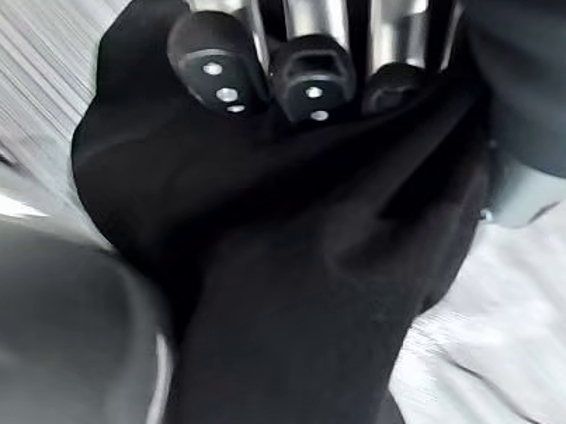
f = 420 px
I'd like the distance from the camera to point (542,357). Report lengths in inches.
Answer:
29.6in
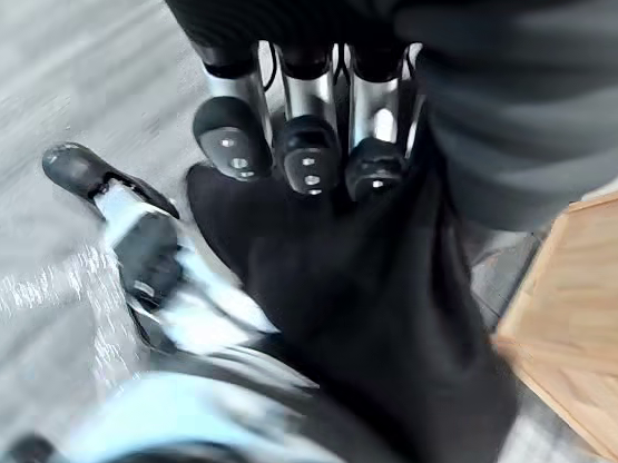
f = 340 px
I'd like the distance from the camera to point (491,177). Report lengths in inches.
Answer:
2.9in
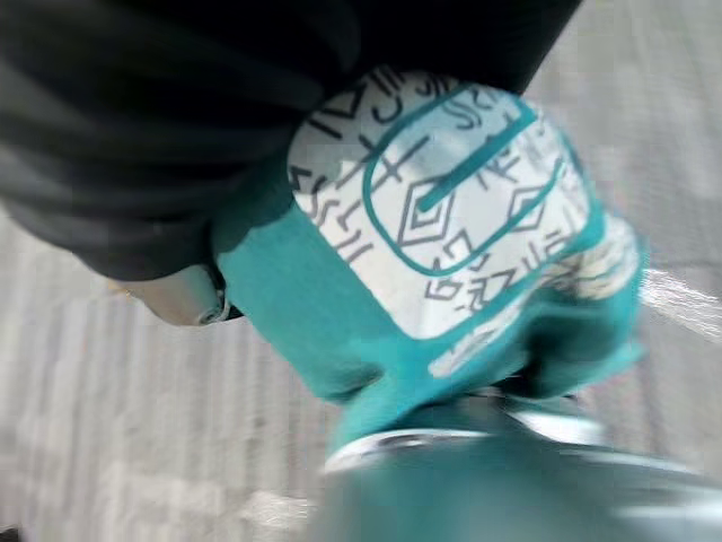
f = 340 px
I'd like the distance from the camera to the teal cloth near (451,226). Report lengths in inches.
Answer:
2.7in
